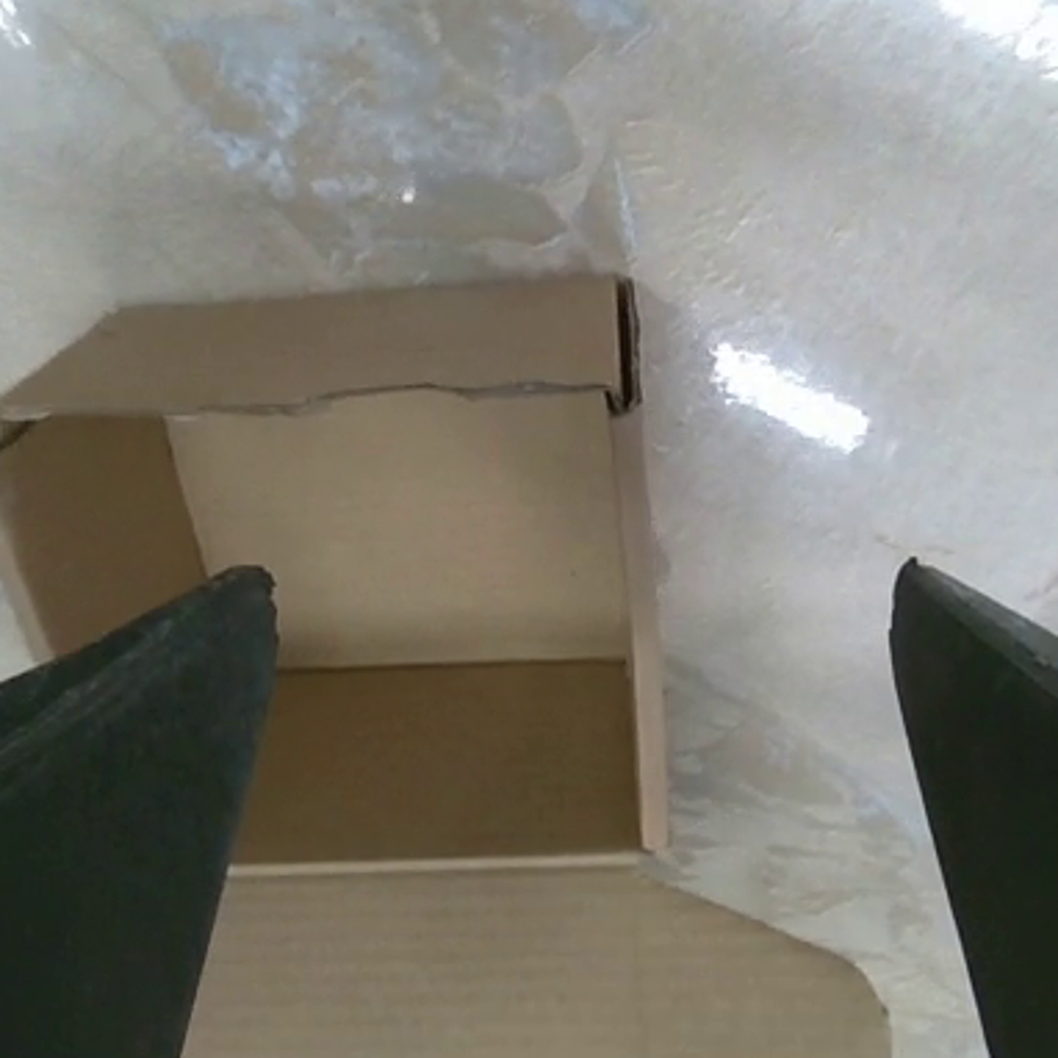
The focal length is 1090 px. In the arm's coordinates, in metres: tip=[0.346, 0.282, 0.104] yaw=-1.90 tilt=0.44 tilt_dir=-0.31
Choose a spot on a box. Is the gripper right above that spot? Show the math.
Box: pixel (441, 923)
Spot straight below the gripper: (588, 346)
Offset right in the picture ≈ -0.029 m
Offset up in the picture ≈ -0.101 m
Picture right, in the arm's axes = (cos(yaw), sin(yaw)) = (cos(-1.90), sin(-1.90)) = (-0.323, -0.946)
Picture up, in the arm's axes = (-sin(yaw), cos(yaw)) = (0.946, -0.323)
Move = offset right * picture right + offset up * picture up = -0.029 * (-0.323, -0.946) + (-0.101) * (0.946, -0.323) = (-0.086, 0.060) m
Goal = tip + move = (0.346, 0.282) + (-0.086, 0.060) = (0.260, 0.342) m
Distance to move = sqrt((-0.086)^2 + 0.060^2) = 0.105 m
Lined up (within 0.02 m)? 0.105 >= 0.02, so no
